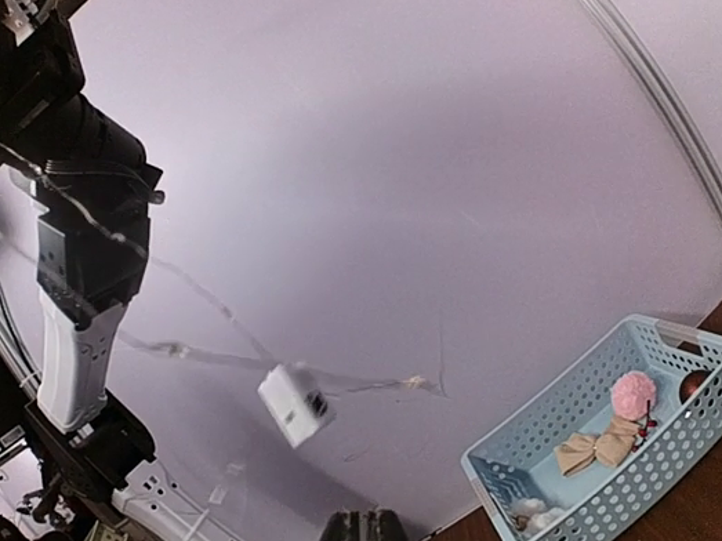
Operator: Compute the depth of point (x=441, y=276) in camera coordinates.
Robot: 59.1 cm.
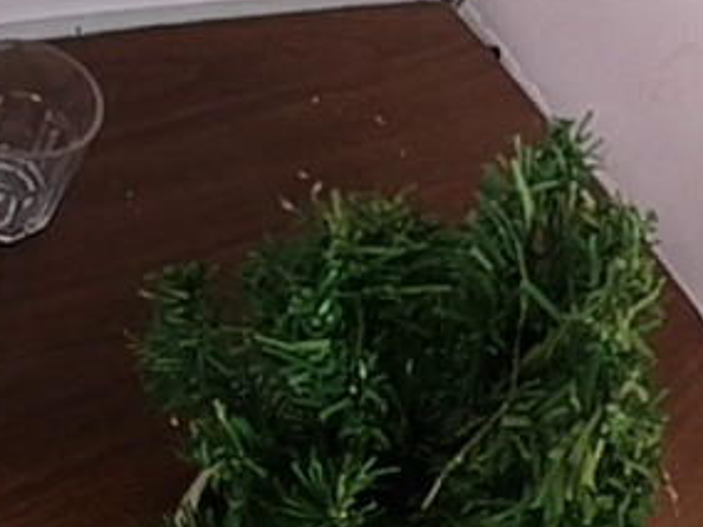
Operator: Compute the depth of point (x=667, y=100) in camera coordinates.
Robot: 77.7 cm.
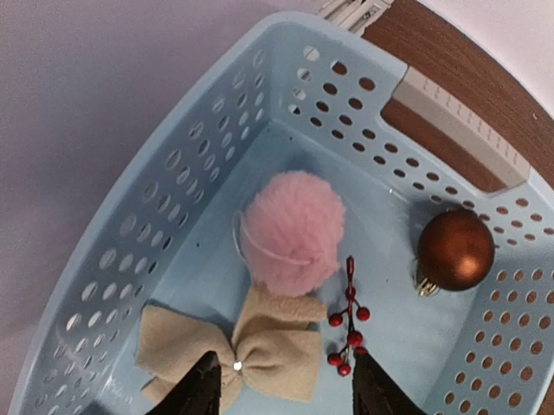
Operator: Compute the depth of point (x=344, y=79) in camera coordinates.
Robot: 12.6 cm.
